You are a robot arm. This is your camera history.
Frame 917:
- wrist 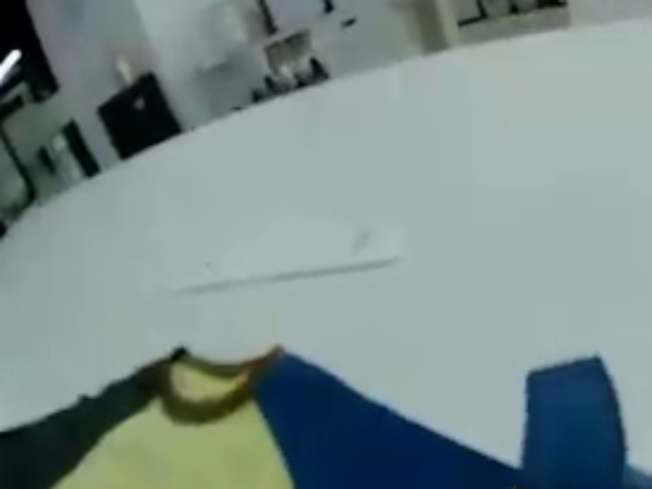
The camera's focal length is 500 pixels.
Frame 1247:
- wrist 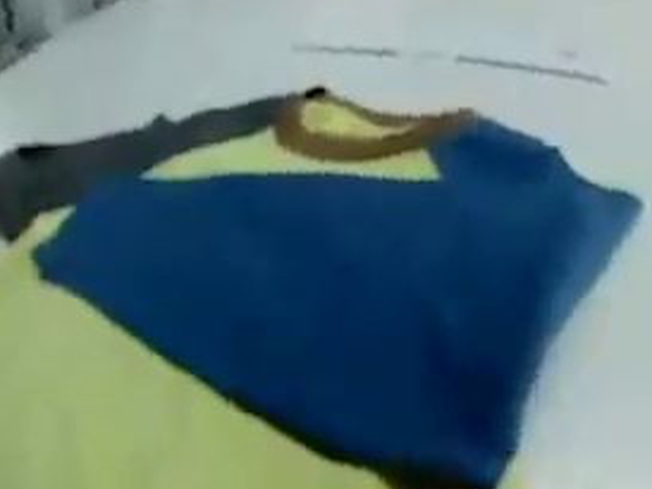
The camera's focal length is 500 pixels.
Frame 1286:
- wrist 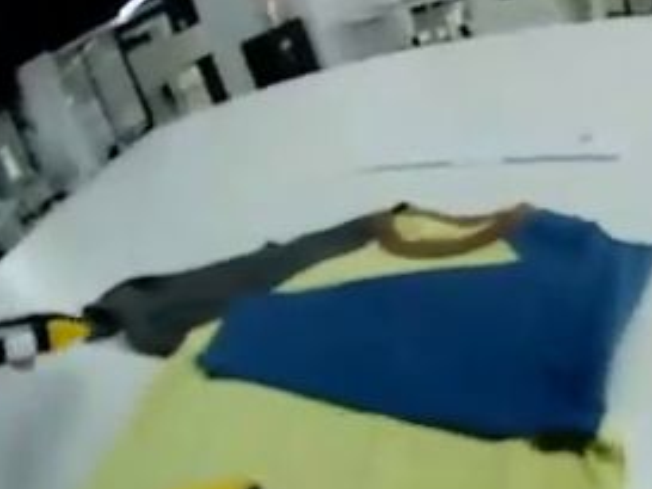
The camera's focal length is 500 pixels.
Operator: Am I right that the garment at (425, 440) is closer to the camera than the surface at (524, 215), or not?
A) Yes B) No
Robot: A
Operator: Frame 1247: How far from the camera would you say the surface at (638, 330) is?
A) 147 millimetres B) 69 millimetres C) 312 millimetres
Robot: A
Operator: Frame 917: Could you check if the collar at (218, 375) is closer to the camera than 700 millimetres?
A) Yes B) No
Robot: A
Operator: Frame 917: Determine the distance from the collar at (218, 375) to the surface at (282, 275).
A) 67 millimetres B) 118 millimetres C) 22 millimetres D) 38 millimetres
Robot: B
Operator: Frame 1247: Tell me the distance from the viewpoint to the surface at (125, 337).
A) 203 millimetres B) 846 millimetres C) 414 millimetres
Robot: A
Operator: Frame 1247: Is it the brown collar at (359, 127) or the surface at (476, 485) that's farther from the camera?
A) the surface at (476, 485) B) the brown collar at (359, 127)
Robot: B
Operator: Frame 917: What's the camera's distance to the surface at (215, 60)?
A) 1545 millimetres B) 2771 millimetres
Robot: B
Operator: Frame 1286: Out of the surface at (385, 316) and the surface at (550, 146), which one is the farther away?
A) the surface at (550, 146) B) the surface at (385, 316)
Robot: A
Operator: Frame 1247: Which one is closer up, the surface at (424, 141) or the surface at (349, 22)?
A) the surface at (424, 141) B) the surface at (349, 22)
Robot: A
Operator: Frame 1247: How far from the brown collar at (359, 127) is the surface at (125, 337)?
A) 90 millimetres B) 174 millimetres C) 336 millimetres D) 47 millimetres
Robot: B
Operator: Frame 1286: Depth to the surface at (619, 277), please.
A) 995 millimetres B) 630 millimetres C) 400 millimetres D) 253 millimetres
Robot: D
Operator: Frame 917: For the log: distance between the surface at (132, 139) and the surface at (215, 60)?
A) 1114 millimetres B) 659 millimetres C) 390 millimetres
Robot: B
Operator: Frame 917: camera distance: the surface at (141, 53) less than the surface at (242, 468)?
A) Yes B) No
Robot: B
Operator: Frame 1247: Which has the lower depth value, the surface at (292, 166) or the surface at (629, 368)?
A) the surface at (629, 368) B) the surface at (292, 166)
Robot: A
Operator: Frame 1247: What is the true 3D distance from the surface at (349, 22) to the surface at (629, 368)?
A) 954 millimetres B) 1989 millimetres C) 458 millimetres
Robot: C
